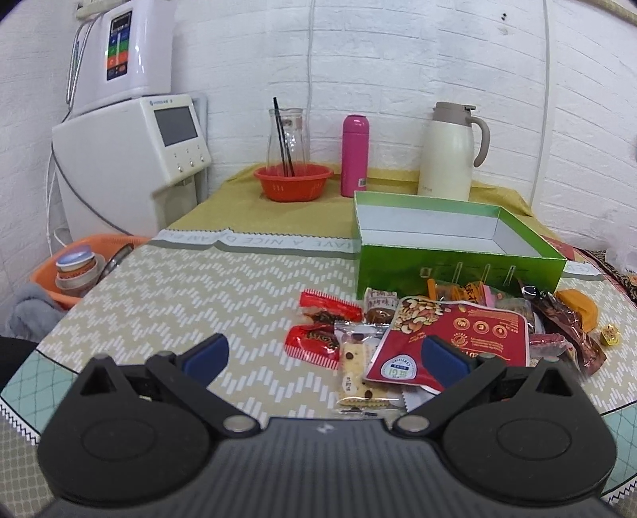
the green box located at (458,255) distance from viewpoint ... 11.8 in
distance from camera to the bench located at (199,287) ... 13.5 in
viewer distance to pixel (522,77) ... 22.2 in
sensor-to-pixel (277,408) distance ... 8.1 in
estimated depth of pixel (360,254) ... 12.2 in
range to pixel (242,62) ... 25.0 in
